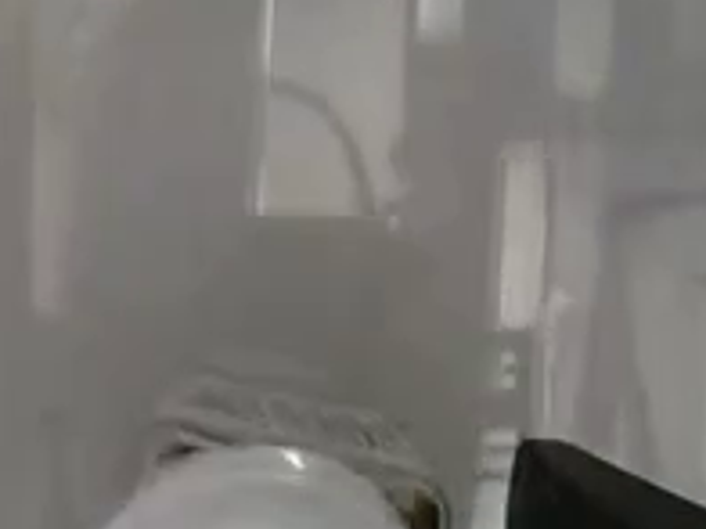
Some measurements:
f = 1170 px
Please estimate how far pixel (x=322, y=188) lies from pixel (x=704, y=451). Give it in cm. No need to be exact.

9 cm

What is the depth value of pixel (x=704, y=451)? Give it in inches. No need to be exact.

9 in

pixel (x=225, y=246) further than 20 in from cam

Nope

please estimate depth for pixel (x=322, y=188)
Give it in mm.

232 mm

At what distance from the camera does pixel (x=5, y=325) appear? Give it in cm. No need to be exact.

23 cm

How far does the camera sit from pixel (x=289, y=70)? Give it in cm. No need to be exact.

23 cm

